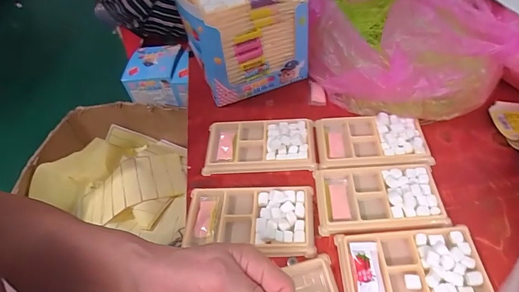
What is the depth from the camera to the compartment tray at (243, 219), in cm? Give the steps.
Edges: (186, 221), (313, 221)
Actual size across the view ~ 13.6 cm
Size in pixels = 313 - 186 = 127 px
Focal length ~ 340 px
Depth = focal length * actual size / size in pixels = 340 * 13.6 / 127 = 36.4 cm
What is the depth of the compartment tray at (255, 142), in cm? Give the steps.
Edges: (206, 149), (314, 144)
Actual size across the view ~ 13.7 cm
Size in pixels = sqrt((314 - 206)**2 + (149 - 144)**2) = 108 px
Depth = focal length * actual size / size in pixels = 340 * 13.7 / 108 = 43.1 cm
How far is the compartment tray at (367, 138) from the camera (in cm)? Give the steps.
Edges: (316, 142), (425, 138)
Actual size across the view ~ 13.8 cm
Size in pixels = sqrt((425 - 316)**2 + (142 - 138)**2) = 109 px
Depth = focal length * actual size / size in pixels = 340 * 13.8 / 109 = 43.0 cm
